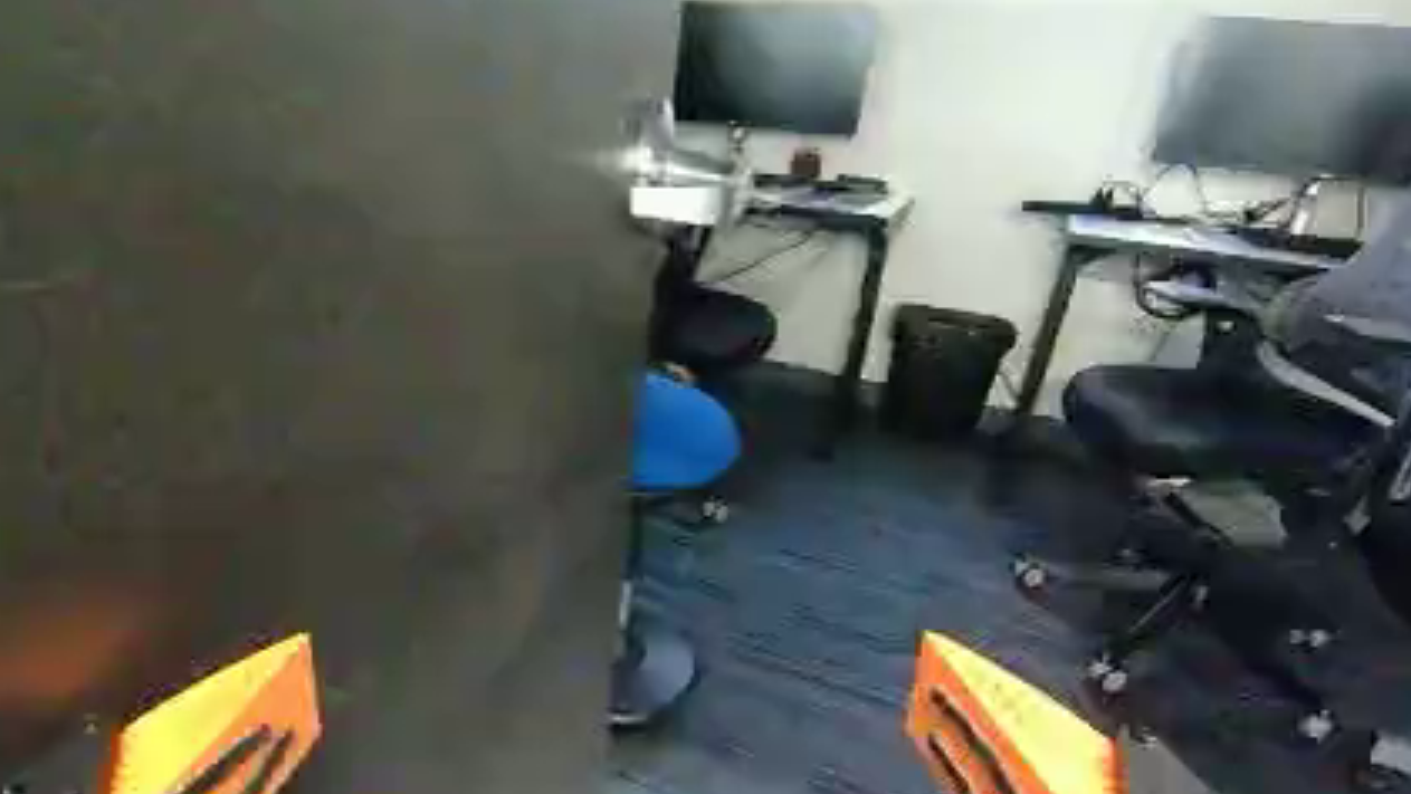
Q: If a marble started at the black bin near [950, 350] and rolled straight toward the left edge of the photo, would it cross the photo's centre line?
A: yes
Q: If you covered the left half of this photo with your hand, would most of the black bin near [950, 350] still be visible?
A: yes
